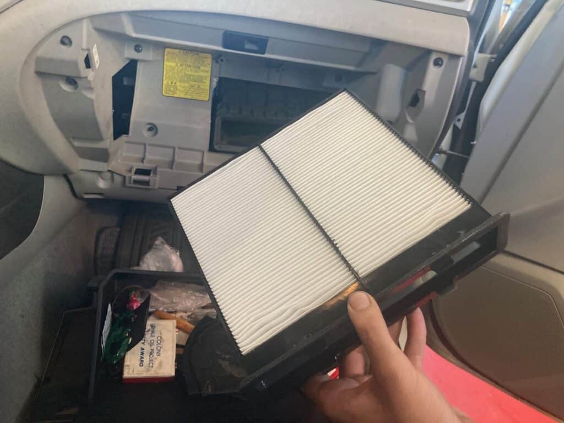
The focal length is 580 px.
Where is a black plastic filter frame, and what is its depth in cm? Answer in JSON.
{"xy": [380, 282], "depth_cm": 42.7}
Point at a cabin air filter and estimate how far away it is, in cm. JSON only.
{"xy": [324, 237], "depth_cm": 46.0}
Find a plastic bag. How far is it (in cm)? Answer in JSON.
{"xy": [181, 299], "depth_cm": 68.6}
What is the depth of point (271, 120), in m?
0.686
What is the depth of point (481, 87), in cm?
66.7
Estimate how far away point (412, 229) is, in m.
0.442
